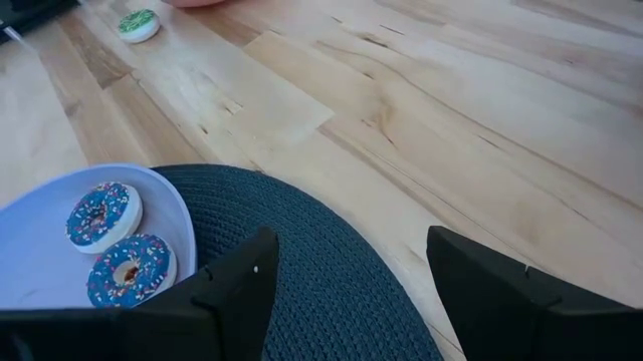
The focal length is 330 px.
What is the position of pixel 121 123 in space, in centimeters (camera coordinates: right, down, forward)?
(-18.6, -5.4, 30.1)

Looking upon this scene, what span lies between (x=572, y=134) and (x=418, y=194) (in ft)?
0.318

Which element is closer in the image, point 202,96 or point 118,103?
point 202,96

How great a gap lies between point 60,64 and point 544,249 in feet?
1.716

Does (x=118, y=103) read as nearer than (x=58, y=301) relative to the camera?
No

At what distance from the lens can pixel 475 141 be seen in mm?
203

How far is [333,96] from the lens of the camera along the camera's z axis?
0.256 metres

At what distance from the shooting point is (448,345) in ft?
0.481

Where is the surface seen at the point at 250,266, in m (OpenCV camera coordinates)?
(-0.017, 0.020, 0.077)

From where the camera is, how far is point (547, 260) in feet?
0.514

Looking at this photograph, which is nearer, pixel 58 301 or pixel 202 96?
pixel 58 301

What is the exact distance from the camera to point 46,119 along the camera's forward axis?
0.334 meters

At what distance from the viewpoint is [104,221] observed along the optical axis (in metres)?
0.203

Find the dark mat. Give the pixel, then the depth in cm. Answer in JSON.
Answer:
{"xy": [302, 292], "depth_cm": 17.1}

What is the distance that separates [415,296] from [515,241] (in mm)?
59

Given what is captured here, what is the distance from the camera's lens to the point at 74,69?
0.383 meters

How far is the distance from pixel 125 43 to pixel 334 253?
1.252 ft

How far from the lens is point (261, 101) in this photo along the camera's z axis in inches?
10.69
